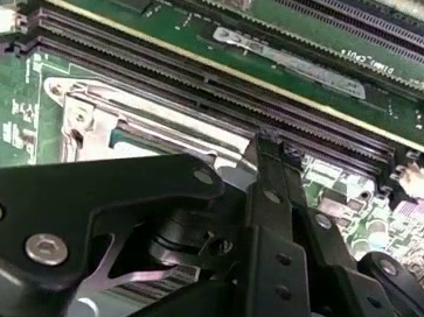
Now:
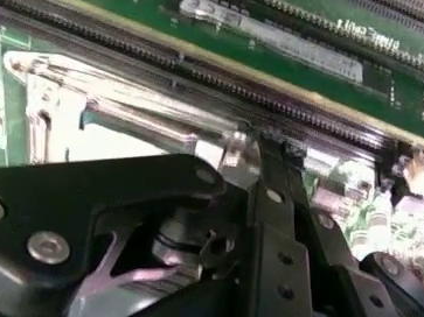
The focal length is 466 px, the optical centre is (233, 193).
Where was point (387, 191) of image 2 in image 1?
[385, 197]
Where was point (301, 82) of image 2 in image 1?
[313, 97]
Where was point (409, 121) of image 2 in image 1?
[404, 131]
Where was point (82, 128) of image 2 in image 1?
[111, 147]
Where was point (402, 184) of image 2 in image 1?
[399, 190]
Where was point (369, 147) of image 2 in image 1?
[369, 160]
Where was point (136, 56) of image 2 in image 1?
[165, 81]
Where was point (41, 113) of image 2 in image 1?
[72, 133]
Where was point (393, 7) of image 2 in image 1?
[388, 38]
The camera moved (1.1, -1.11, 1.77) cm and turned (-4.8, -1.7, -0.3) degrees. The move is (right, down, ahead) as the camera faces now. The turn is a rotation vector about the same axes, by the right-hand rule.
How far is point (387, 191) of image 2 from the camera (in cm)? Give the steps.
Same point in image 1: (385, 197)
Lens distortion: small
Corrected for the turn = (385, 197) rotated by (4.8, 1.7, 0.3) degrees = (401, 159)
Disparity in y = 159 − 191 = -32 px
Pixels from centre = 159 − 193 = -34 px
Depth = (focal length × move down − pixels from centre × move ahead) ÷ disparity = (466 × (-1.11) − (-34) × 1.77) ÷ (-32) = (-517.26 − (-60.18)) ÷ (-32) = -457.08 ÷ (-32) = 14.3 cm
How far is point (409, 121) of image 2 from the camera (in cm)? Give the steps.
Same point in image 1: (404, 131)
Lens distortion: small
Corrected for the turn = (404, 131) rotated by (4.8, 1.7, 0.3) degrees = (423, 91)
Disparity in y = 91 − 121 = -30 px
Pixels from centre = 91 − 193 = -102 px
Depth = (focal length × move down − pixels from centre × move ahead) ÷ disparity = (466 × (-1.11) − (-102) × 1.77) ÷ (-30) = (-517.26 − (-180.54)) ÷ (-30) = -336.72 ÷ (-30) = 11.2 cm
